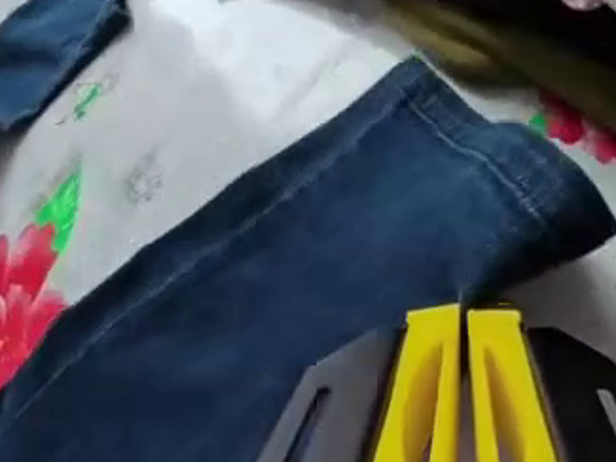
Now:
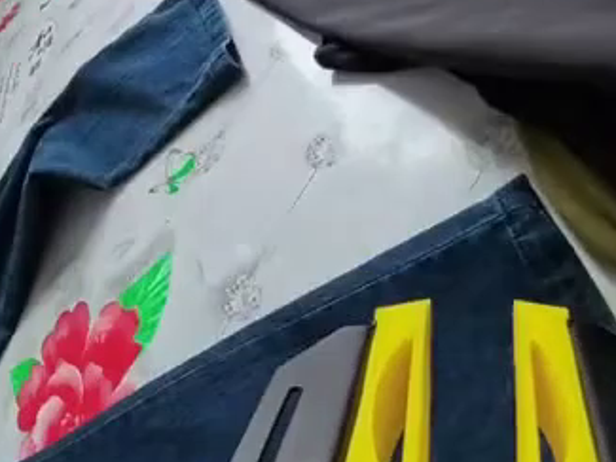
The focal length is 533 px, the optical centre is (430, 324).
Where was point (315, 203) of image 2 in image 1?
[205, 90]
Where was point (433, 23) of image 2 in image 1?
out of view
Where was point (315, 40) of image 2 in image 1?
out of view
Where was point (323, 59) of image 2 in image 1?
out of view
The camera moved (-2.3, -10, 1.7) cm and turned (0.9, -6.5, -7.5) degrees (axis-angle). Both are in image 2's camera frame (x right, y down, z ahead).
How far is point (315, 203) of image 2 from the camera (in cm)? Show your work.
Same point in image 1: (205, 90)
Lens distortion: too large to triangulate
Depth ≈ 34.4 cm
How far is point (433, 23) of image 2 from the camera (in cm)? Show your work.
Same point in image 1: out of view, so can't triangulate
Depth ≈ 28.8 cm
